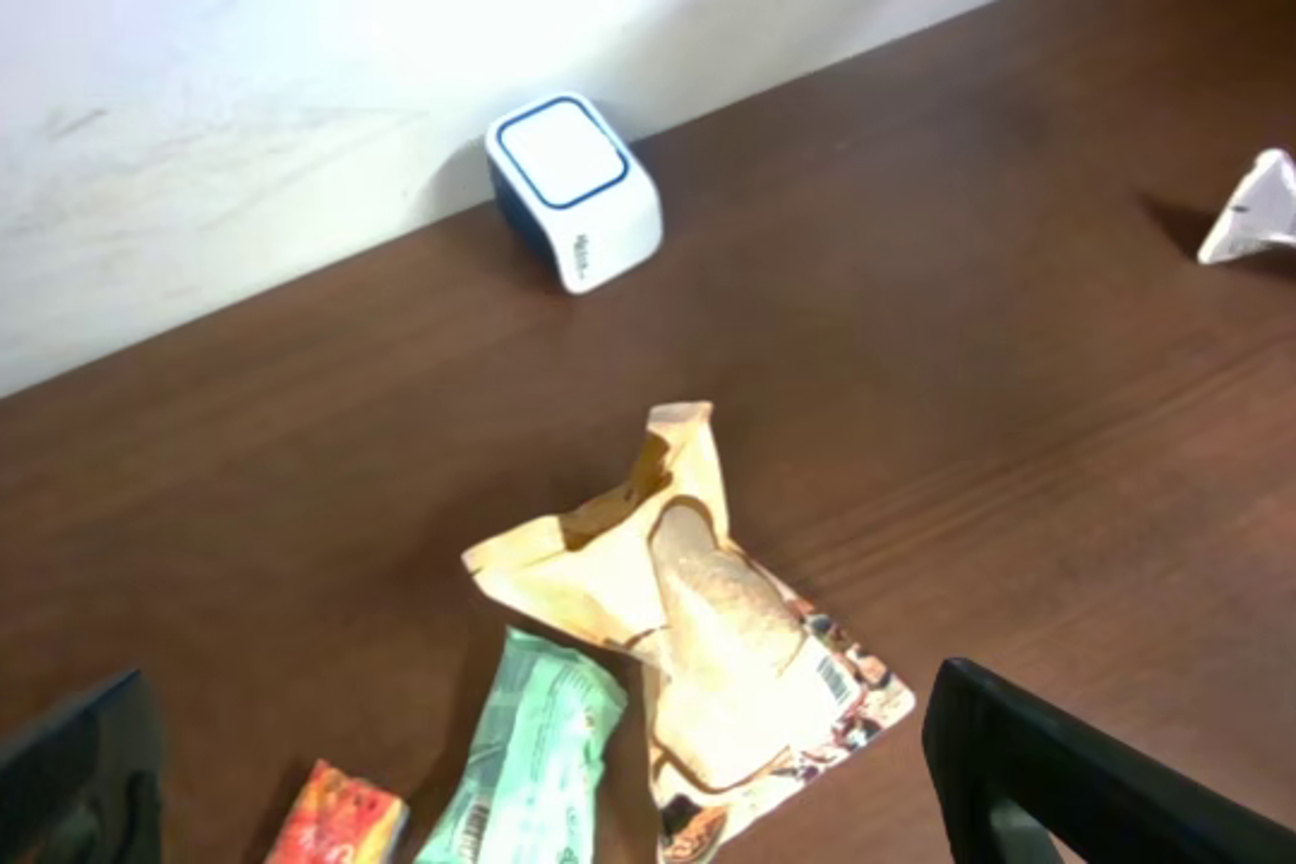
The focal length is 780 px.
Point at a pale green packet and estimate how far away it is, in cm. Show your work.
Position in the image: (514, 819)
Edge pixels: (472, 746), (594, 795)
Span in the image = √((594 − 472)² + (795 − 746)²) = 131 px
Physical span ≈ 6.3 cm
Distance = focal length × physical span ÷ span in the image = 780 × 6.3 ÷ 131 = 37.5 cm
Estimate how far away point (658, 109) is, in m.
0.666
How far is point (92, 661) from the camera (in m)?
0.457
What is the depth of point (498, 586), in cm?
35.6
